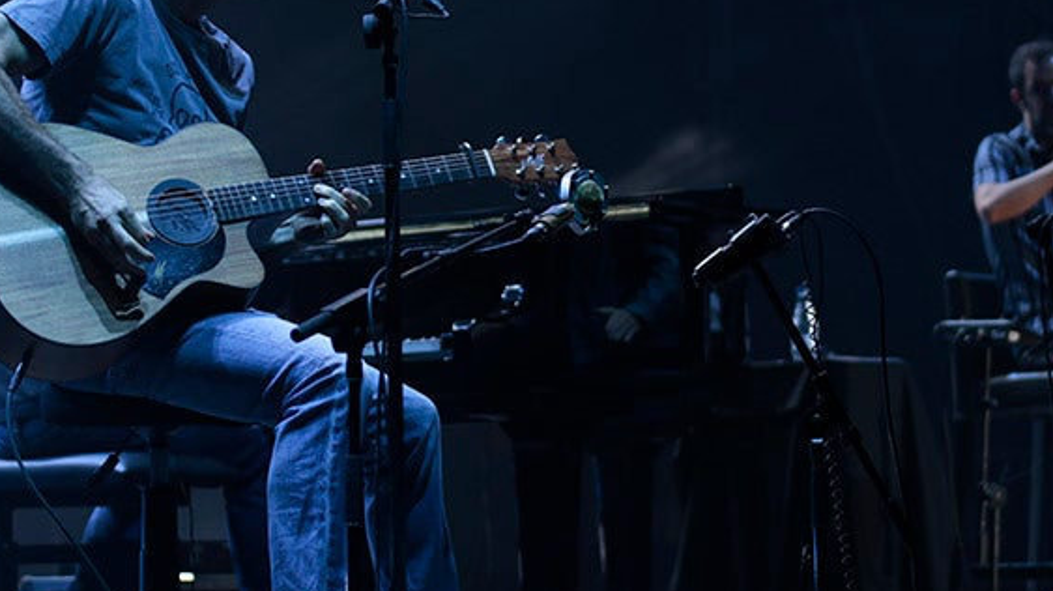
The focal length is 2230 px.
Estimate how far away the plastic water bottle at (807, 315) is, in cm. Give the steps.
Endpoints: (799, 283), (816, 357)
Real span ≈ 17.8 cm
Apparent span = sqrt((816 - 799)^2 + (357 - 283)^2) = 76 px
Distance = focal length * real span / apparent span = 2230 * 17.8 / 76 = 522.3 cm
